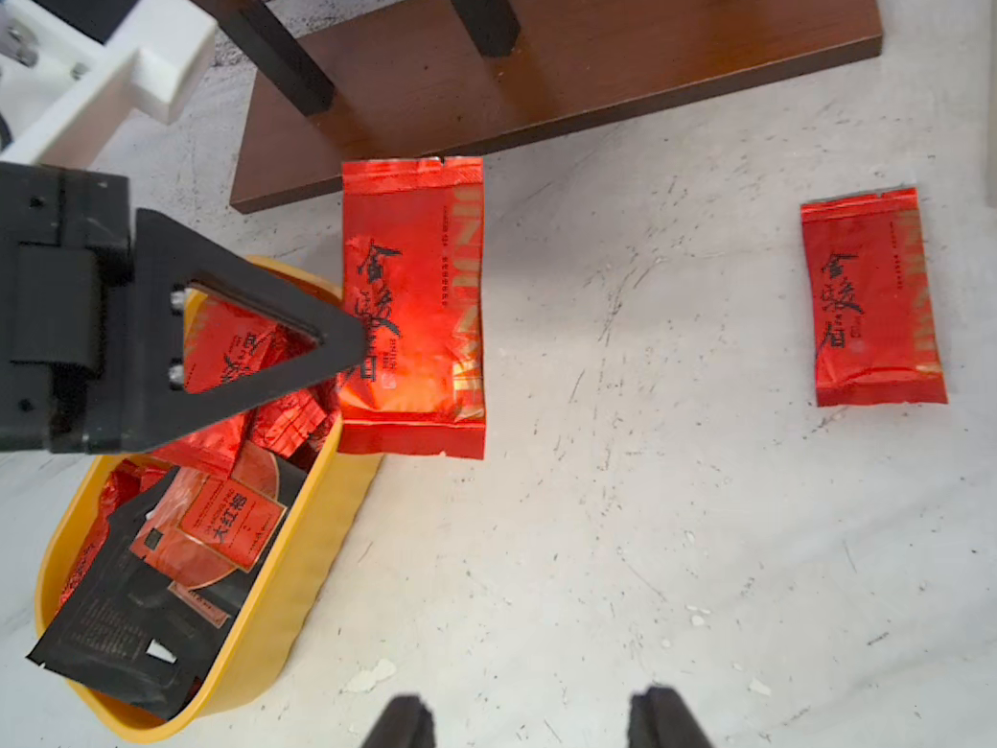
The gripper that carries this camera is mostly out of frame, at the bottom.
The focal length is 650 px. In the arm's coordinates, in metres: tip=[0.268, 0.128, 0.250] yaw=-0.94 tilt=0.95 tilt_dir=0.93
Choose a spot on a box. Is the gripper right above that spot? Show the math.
Box: at (268, 647)
Where the gripper would land: (722, 694)
Gap right in the image: about -0.232 m
Gap up in the image: about 0.017 m
Image right, in the arm's axes = (cos(yaw), sin(yaw)) = (cos(-0.94), sin(-0.94)) = (0.590, -0.808)
Image up, in the arm's axes = (-sin(yaw), cos(yaw)) = (0.808, 0.590)
Move = gap right * image right + gap up * image up = -0.232 * (0.590, -0.808) + 0.017 * (0.808, 0.590) = (-0.123, 0.197) m
New position = tip + move = (0.268, 0.128) + (-0.123, 0.197) = (0.145, 0.325) m
Distance to move = sqrt((-0.123)^2 + 0.197^2) = 0.232 m
Lined up (within 0.02 m)? 0.232 >= 0.02, so no
